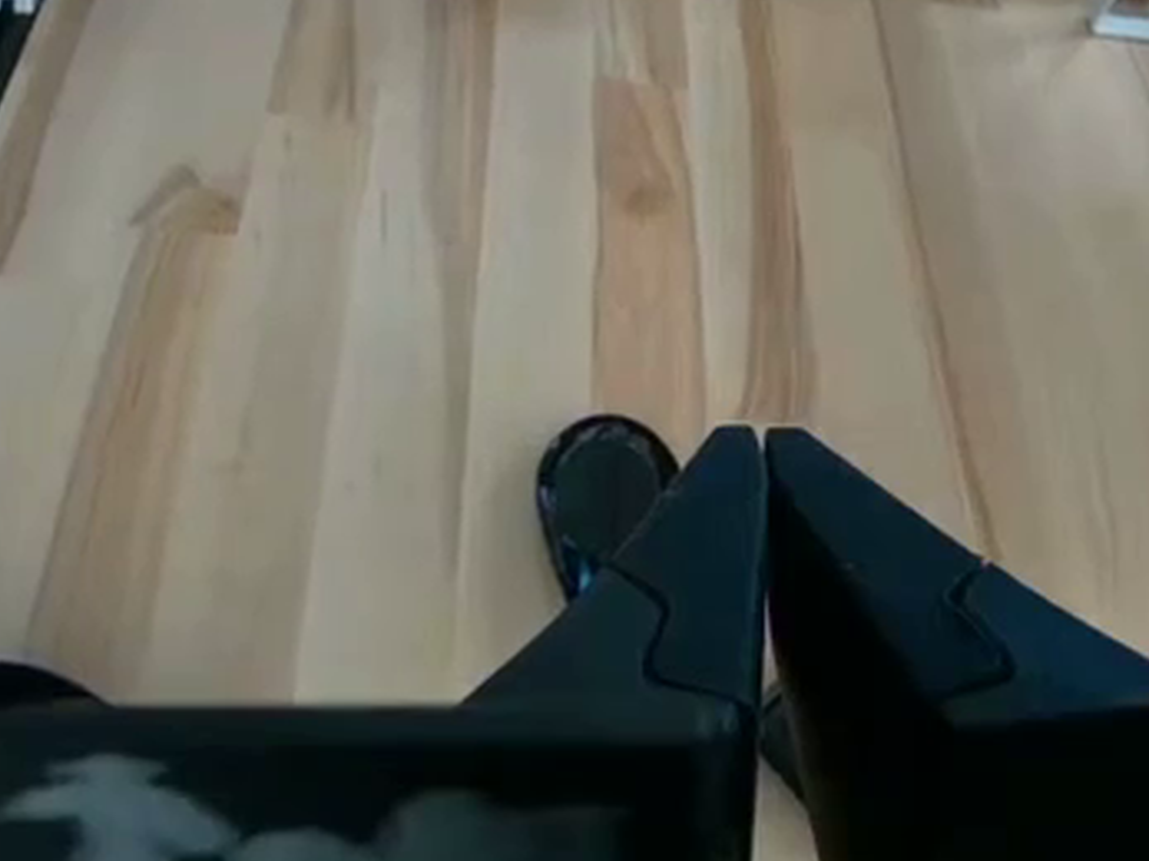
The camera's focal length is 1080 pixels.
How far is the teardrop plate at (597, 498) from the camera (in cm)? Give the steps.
Physical span ≈ 5.4 cm
Edge pixels: (543, 542), (644, 428)
Apparent span = √((644 - 543)² + (542 - 428)²) = 152 px
Distance = focal length × physical span / apparent span = 1080 × 5.4 / 152 = 38.4 cm
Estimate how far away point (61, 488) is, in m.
0.337
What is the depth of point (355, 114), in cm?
44.2
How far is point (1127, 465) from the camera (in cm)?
42.0
